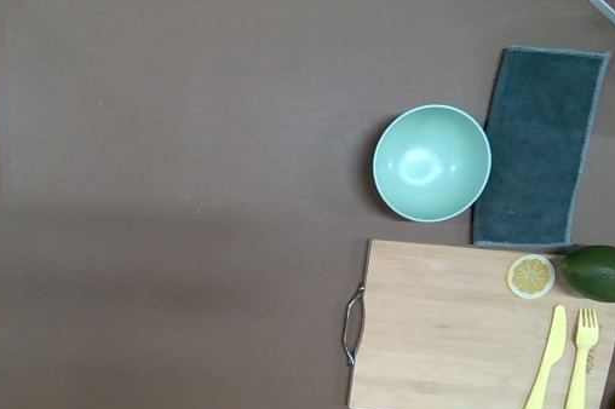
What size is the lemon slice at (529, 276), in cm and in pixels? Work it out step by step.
Physical size ~ 5.9 cm
Edge pixels: (506, 276), (555, 276)
Size in pixels = 555 - 506 = 49 px
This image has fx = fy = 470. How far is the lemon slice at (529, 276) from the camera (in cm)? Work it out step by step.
Depth = focal length * physical size / size in pixels = 470 * 5.9 / 49 = 56.6 cm
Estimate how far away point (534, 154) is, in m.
0.571
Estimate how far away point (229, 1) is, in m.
0.566
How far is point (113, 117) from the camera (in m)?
0.601
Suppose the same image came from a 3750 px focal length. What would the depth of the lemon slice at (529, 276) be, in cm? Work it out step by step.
Depth = focal length * physical size / size in pixels = 3750 * 5.9 / 49 = 451.5 cm
